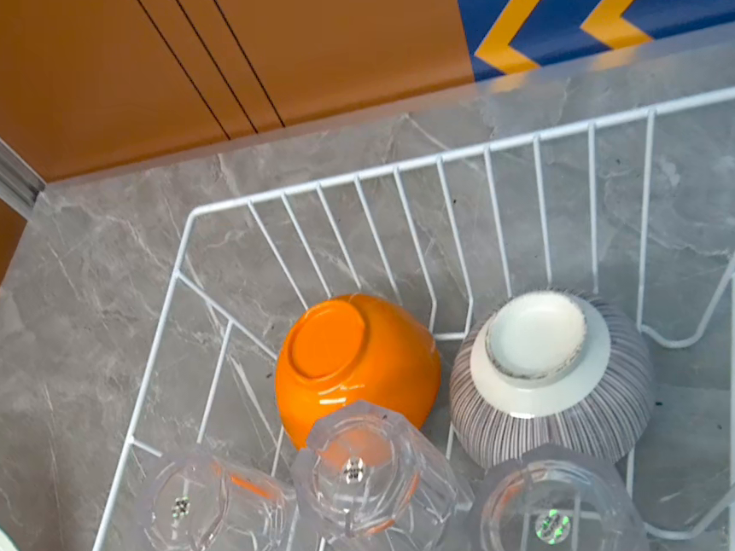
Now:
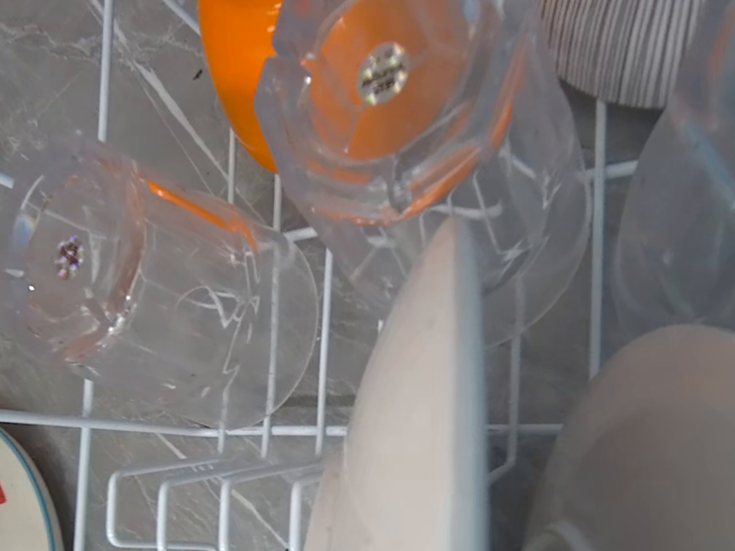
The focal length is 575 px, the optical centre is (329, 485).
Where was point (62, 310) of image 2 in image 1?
[172, 538]
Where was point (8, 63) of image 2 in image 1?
[147, 332]
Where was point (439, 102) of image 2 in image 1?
[377, 490]
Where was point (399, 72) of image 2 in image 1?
[360, 472]
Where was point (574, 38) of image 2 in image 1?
[470, 440]
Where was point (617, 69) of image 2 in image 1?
[490, 460]
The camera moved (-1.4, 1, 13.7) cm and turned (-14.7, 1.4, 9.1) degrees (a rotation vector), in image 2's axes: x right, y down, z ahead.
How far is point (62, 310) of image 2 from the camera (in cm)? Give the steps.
In image 1: (172, 538)
Lens distortion: small, but non-square pixels can throw off triangulation
Depth ≈ 17.9 cm
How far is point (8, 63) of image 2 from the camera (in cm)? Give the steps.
In image 1: (147, 332)
Lens distortion: small, but non-square pixels can throw off triangulation
Depth ≈ 37.4 cm
